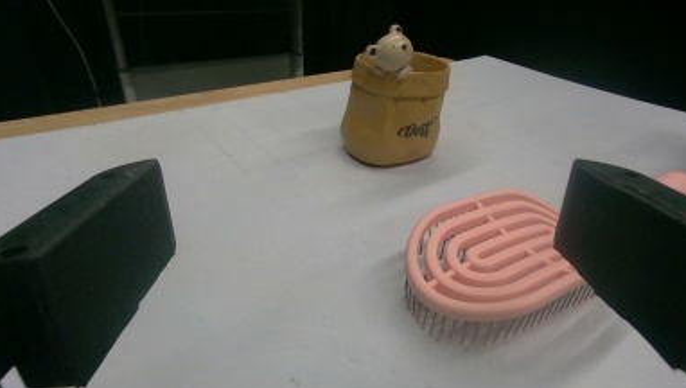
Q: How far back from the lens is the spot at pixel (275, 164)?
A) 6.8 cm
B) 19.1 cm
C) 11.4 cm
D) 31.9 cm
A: D
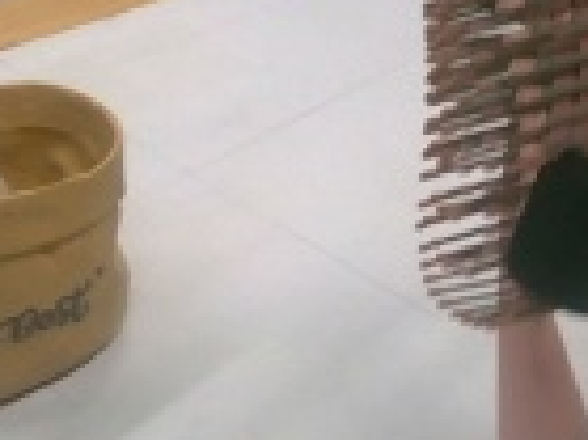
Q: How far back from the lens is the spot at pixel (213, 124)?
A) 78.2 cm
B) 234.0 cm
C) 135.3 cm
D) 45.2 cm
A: D
